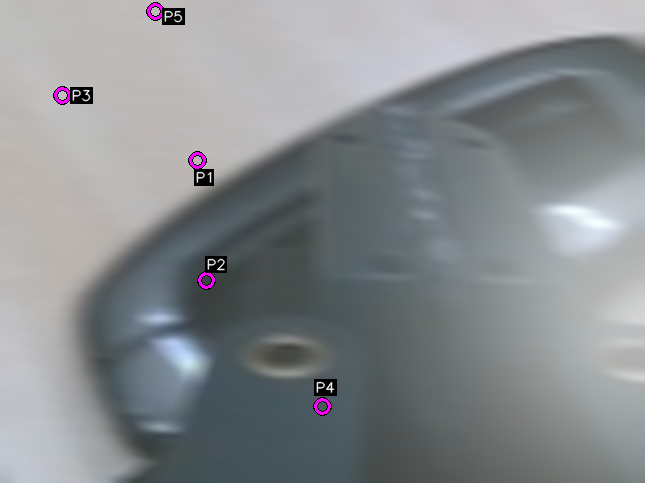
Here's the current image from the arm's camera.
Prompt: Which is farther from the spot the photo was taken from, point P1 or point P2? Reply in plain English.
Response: I'd go with point P1.

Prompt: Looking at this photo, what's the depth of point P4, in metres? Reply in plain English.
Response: It's roughly 0.068 meters from the lens.

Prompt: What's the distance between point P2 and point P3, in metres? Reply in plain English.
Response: My estimate is 0.060 meters.

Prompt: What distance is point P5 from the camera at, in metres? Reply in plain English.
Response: Roughly 0.165 meters.

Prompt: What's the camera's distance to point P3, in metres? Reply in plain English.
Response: It's about 0.157 meters away.

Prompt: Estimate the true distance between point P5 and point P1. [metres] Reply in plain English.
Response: It comes to 0.032 meters.

